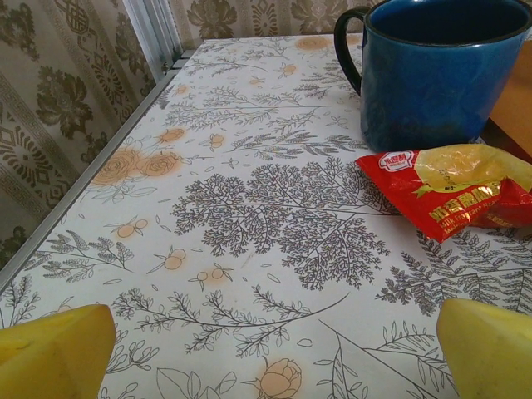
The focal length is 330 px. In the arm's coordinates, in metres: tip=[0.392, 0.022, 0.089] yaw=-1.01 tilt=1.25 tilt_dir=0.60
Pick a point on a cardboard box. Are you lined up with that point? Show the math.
Cardboard box: pixel (512, 111)
Going straight down, the gripper lands at: (292, 390)
Offset right in the picture: about 0.165 m
Offset up in the picture: about 0.162 m
Picture right, in the arm's axes = (cos(yaw), sin(yaw)) = (cos(-1.01), sin(-1.01)) = (0.532, -0.847)
Picture up, in the arm's axes = (-sin(yaw), cos(yaw)) = (0.847, 0.532)
Move = offset right * picture right + offset up * picture up = 0.165 * (0.532, -0.847) + 0.162 * (0.847, 0.532) = (0.225, -0.054) m
New position = tip + move = (0.392, 0.022) + (0.225, -0.054) = (0.617, -0.032) m
Distance to move = sqrt(0.225^2 + (-0.054)^2) = 0.231 m
Lined up (within 0.02 m)? 0.231 >= 0.02, so no
